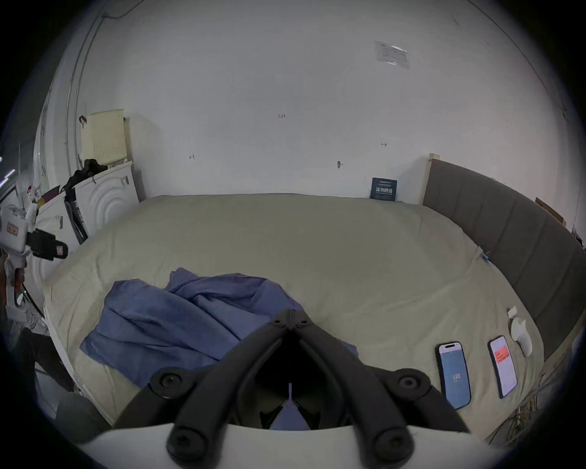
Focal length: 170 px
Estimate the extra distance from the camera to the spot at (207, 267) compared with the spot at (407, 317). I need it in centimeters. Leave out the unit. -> 14.0
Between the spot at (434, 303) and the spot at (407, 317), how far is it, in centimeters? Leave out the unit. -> 9.6
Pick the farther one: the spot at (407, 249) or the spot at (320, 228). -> spot at (320, 228)
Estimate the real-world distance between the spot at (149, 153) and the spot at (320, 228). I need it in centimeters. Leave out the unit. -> 148.2
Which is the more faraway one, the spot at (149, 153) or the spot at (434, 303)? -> spot at (149, 153)
